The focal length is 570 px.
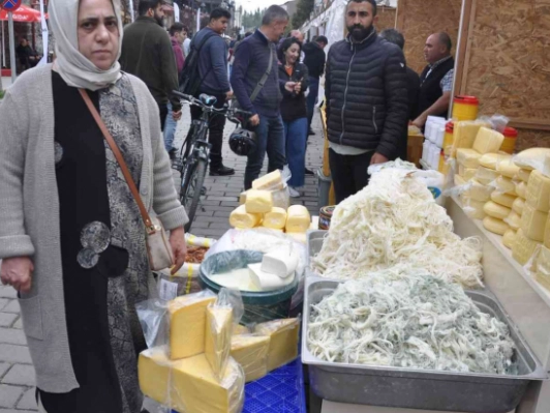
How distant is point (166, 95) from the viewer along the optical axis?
6.62m

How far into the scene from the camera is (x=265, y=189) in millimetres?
4023

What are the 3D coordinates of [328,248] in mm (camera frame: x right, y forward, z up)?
(263, 2807, -210)

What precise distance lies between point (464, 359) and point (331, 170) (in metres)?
3.03

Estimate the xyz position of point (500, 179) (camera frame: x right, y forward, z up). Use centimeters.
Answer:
(101, 255, 12)

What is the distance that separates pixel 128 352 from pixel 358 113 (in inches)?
106

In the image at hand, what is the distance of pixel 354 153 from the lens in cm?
455

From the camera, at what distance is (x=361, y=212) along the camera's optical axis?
2694mm

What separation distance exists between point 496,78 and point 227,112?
2.82 meters

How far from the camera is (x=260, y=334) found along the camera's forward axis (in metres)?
2.39

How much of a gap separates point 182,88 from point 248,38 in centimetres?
134

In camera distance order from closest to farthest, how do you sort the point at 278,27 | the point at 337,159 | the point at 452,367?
the point at 452,367 < the point at 337,159 < the point at 278,27

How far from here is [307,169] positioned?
8926 mm

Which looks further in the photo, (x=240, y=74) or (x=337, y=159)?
(x=240, y=74)

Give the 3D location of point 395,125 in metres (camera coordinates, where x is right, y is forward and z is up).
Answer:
(0.89, 4.21, 0.60)

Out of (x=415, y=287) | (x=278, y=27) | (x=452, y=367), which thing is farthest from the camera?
(x=278, y=27)

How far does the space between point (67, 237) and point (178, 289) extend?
3.31 feet

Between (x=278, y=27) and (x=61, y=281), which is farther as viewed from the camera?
(x=278, y=27)

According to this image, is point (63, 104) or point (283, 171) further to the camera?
point (283, 171)

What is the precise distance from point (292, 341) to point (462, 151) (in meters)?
1.45

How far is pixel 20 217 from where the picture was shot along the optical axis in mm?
2032

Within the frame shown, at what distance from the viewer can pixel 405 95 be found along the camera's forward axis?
418cm

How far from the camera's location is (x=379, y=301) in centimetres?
220
